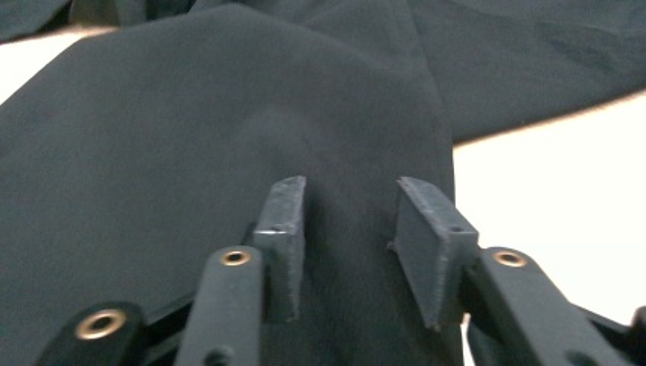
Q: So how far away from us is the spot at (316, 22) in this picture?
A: approximately 0.195 metres
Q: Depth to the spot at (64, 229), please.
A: approximately 0.129 metres
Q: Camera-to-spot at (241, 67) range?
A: approximately 0.179 metres
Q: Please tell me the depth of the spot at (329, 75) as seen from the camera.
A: approximately 0.173 metres
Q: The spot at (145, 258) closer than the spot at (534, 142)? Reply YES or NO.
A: YES
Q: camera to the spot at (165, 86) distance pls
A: approximately 0.176 metres
